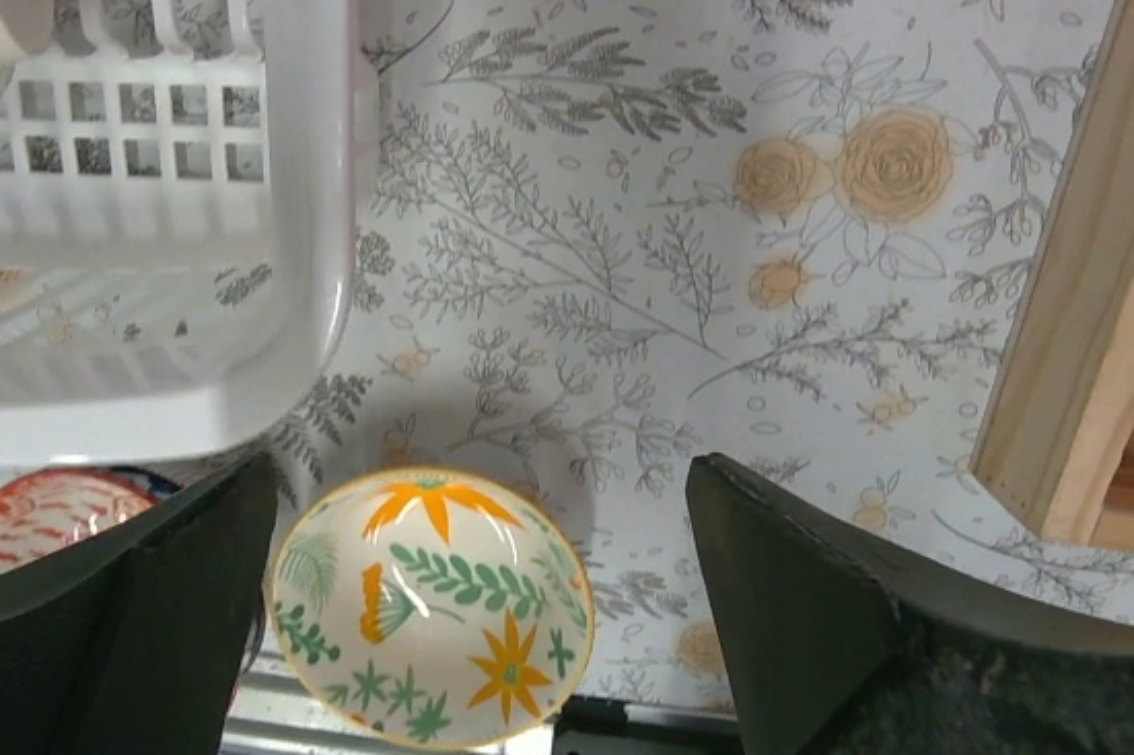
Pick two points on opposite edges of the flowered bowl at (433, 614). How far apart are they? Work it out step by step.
Actual size ≈ 12.0 cm
Edge pixels: (299, 523), (572, 693)
Size in pixels = √((572 - 299)² + (693 - 523)²) = 322 px
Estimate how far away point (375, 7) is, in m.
0.29
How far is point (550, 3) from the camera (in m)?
0.28
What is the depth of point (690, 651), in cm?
35.5
